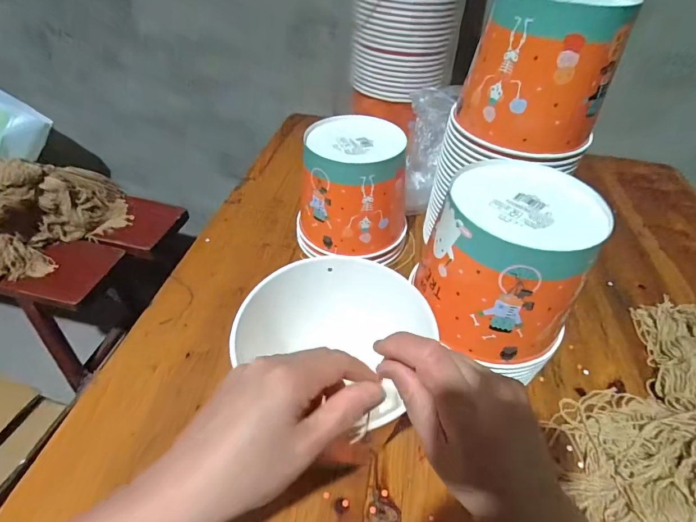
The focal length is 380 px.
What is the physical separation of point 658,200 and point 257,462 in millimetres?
849

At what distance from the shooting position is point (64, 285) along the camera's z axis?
0.770 m

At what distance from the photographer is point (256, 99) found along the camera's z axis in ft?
2.980

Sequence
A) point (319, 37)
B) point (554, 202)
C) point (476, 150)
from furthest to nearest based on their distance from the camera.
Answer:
point (319, 37)
point (476, 150)
point (554, 202)

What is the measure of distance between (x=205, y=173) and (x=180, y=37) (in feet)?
0.988

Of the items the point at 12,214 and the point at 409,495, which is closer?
the point at 409,495

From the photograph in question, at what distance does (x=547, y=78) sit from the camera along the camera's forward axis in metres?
0.360

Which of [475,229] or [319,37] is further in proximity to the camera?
[319,37]

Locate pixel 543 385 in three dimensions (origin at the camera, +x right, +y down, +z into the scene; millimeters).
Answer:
(220, 140, 425)

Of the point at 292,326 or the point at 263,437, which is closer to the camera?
the point at 263,437

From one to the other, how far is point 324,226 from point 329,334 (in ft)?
0.685

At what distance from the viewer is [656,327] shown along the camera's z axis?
470 millimetres

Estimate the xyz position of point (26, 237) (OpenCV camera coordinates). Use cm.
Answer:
(-65.2, -4.8, 76.6)

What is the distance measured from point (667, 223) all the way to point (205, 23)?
988 millimetres

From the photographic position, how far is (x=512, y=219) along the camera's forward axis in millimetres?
315

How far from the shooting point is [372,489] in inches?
13.55

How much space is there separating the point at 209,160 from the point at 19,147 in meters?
0.393

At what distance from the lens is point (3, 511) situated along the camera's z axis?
323mm

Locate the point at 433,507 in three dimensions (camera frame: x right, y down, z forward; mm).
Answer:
(76, 220, 337)

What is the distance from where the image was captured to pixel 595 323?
1.595ft

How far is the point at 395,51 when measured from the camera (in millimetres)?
623

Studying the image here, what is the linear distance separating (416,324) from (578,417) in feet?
0.730

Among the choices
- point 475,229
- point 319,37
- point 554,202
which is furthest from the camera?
point 319,37
